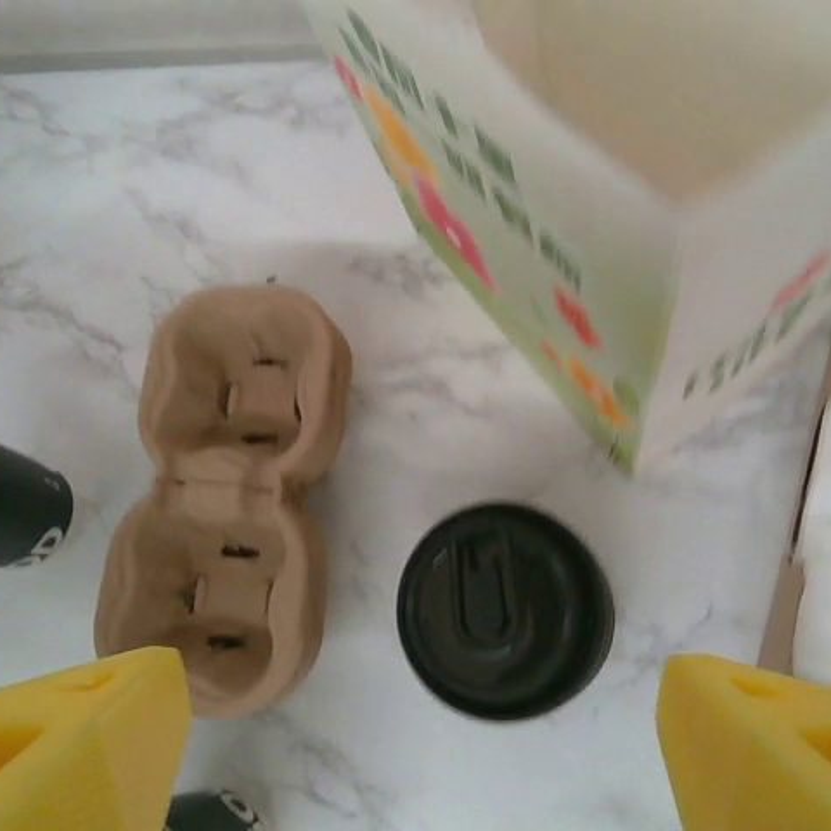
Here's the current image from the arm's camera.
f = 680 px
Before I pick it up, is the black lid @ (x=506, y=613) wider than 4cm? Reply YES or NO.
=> YES
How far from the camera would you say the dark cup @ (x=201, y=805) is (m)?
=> Depth: 0.326m.
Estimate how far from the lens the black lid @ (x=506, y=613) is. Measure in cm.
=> It's 26.6cm away.
